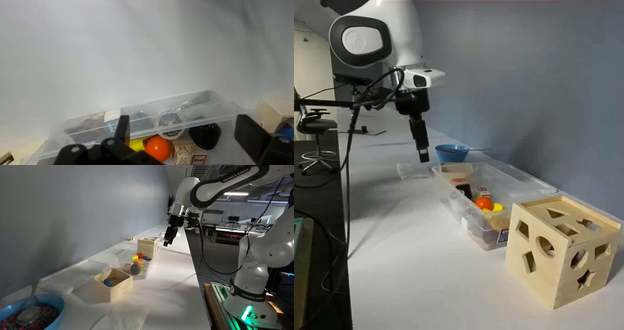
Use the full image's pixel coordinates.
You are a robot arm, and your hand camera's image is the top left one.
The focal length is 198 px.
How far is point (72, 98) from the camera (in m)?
0.351
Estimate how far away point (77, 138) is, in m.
0.328
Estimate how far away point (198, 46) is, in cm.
32.1
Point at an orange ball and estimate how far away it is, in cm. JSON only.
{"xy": [158, 149], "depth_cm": 37.5}
